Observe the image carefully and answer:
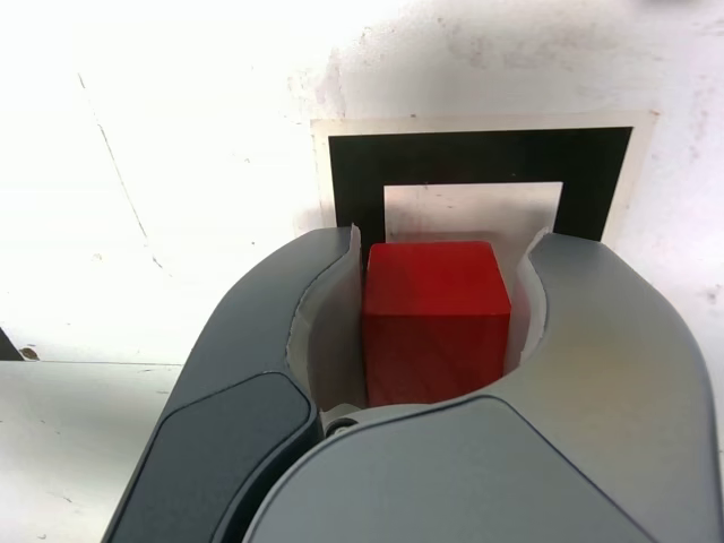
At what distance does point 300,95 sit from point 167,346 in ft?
0.448

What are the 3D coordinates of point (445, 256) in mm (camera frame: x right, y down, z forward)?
(27, -5, 139)

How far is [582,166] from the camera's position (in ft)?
0.482

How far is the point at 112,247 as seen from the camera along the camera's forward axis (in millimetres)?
180

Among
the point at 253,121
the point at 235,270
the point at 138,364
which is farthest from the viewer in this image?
the point at 138,364

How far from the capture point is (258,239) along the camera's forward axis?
6.81 inches

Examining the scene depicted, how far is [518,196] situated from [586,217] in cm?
2.6

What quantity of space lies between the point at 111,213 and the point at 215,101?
0.065m

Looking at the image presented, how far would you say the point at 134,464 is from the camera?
274 mm

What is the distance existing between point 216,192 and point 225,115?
1.15 inches

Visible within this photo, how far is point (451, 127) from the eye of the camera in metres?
0.143

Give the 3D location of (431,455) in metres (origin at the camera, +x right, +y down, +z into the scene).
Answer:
(0.009, 0.024, 0.057)

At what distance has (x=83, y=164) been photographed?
0.526 ft

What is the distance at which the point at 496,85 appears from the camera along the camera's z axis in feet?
0.443

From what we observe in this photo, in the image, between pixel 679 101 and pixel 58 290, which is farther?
pixel 58 290

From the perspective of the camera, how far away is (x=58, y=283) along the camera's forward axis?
0.635 feet

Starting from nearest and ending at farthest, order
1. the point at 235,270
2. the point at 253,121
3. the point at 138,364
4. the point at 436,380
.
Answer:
1. the point at 436,380
2. the point at 253,121
3. the point at 235,270
4. the point at 138,364

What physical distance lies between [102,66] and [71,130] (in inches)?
1.10

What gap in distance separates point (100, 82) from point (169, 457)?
132mm

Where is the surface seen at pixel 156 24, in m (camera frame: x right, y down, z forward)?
(-0.061, -0.075, 0.132)

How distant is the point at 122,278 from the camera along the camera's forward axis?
0.189 metres

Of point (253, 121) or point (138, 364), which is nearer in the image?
point (253, 121)

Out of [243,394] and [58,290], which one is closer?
[243,394]
